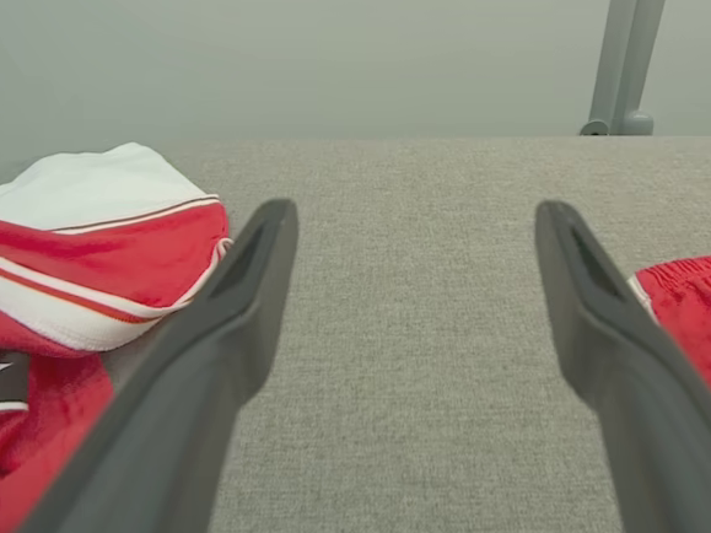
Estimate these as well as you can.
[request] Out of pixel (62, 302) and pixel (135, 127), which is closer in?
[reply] Pixel (62, 302).
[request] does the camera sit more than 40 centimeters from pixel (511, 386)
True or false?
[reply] False.
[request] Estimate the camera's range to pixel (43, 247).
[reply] 30.1 centimeters.
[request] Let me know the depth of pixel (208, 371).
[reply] 7.6 centimeters.
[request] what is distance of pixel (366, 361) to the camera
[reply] 25.2 centimeters.
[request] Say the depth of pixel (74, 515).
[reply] 6.1 centimeters.
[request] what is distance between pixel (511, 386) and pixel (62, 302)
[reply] 17.4 centimeters.
